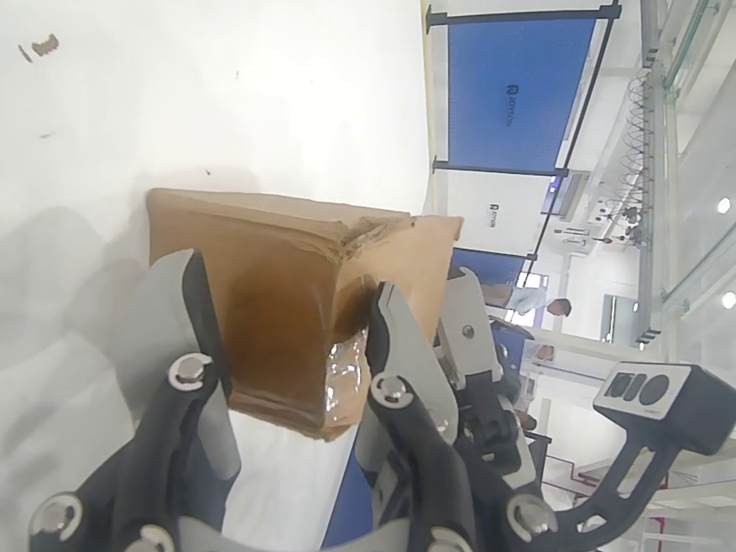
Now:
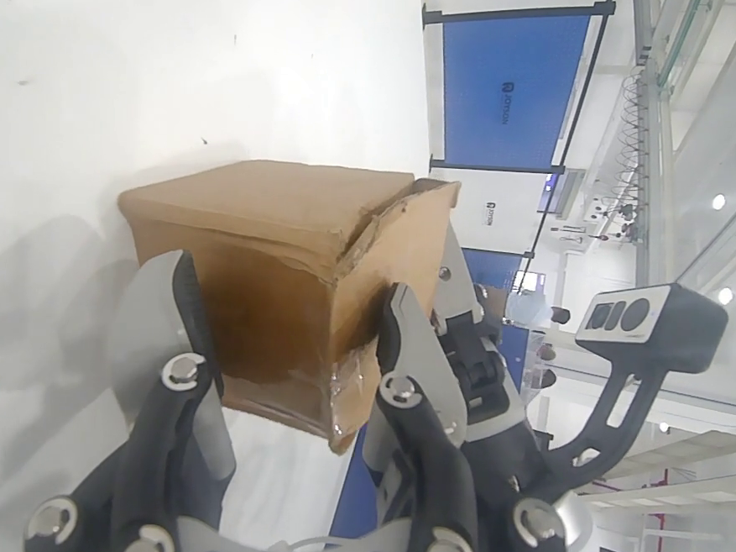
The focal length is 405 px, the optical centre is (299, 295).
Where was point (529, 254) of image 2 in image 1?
[532, 256]
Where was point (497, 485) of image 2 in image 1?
on the gripper
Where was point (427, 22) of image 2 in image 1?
[432, 24]
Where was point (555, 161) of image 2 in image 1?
[559, 164]
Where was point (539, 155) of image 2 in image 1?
[543, 158]
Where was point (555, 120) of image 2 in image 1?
[560, 123]
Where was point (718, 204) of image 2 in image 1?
[723, 208]
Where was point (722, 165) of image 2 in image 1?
[727, 168]
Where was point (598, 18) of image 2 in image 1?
[604, 22]
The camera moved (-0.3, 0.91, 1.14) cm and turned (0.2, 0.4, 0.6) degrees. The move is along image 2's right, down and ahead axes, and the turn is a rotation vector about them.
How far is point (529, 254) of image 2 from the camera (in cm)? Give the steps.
In image 1: (532, 256)
Lens distortion: small
Corrected for the turn = (532, 256) rotated by (-0.2, -0.4, -0.6) degrees = (528, 255)
Shift in x = 528 − 529 = -1 px, too small to triangulate
Depth by eye ≈ 421.6 cm
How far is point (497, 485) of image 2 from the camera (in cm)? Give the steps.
In image 1: it moves with the camera, so can't triangulate
Depth by eye ≈ 7.9 cm
